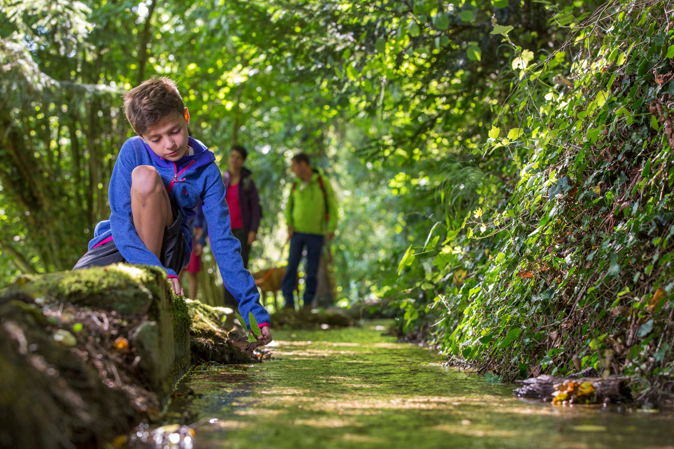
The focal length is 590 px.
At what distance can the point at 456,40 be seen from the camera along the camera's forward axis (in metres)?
4.85

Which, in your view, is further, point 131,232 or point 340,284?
point 340,284

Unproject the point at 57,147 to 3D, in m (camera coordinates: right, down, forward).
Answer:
(-4.14, -1.14, 8.69)

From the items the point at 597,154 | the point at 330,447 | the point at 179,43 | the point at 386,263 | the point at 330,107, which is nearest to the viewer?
the point at 330,447

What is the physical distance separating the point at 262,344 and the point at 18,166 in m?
6.81

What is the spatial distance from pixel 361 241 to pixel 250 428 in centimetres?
1720

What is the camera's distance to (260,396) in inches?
90.6

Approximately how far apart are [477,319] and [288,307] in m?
5.25

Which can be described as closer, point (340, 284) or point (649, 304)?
point (649, 304)

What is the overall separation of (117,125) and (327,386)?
6.89 m

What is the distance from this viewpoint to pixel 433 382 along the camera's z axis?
266 cm

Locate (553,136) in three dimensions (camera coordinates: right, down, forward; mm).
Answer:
(1065, -433, 2883)

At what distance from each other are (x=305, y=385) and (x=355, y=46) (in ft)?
10.0

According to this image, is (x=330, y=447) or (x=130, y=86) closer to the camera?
(x=330, y=447)

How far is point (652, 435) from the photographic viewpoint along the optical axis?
1584mm

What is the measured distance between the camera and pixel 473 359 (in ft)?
9.98

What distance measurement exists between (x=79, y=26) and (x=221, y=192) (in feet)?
14.5

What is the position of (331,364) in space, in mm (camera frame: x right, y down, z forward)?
(-32, 816, 3422)

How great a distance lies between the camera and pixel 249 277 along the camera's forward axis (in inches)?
110

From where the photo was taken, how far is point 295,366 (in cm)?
332

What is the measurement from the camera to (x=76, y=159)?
8727mm

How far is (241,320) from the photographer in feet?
8.59

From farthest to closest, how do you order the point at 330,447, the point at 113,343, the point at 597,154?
the point at 597,154 → the point at 113,343 → the point at 330,447
